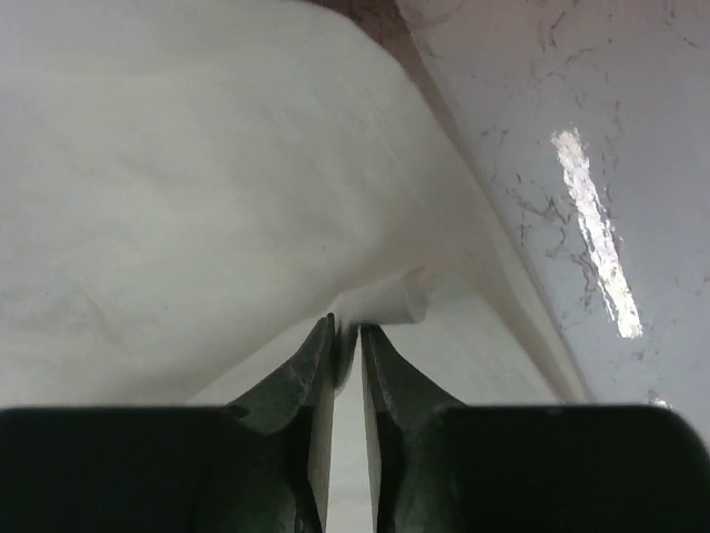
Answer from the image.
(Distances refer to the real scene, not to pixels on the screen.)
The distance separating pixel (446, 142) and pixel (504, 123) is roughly 0.8 in.
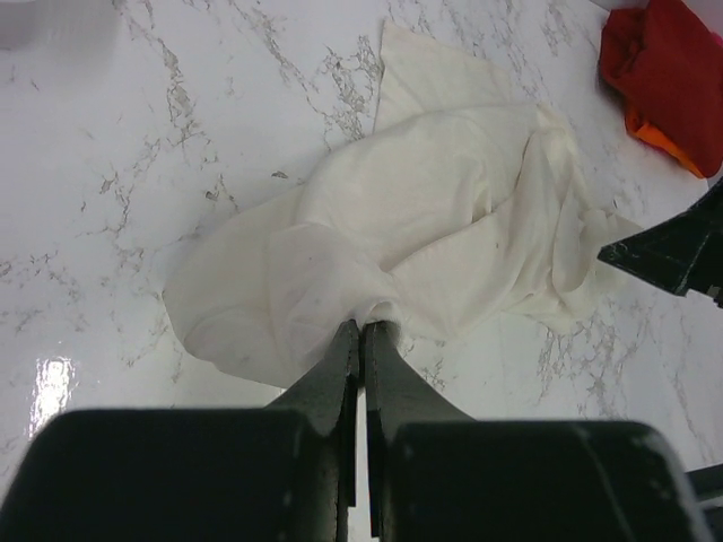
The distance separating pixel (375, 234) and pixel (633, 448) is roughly 14.7 in.
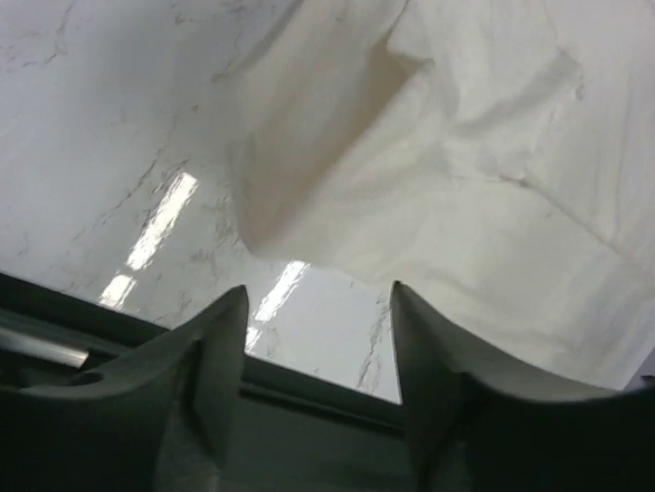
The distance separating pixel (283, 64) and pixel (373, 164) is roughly 3.6 in.
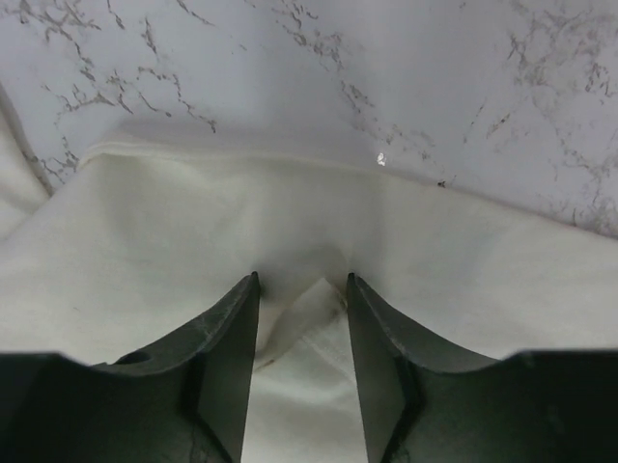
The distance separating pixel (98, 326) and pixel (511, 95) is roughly 6.9 in.
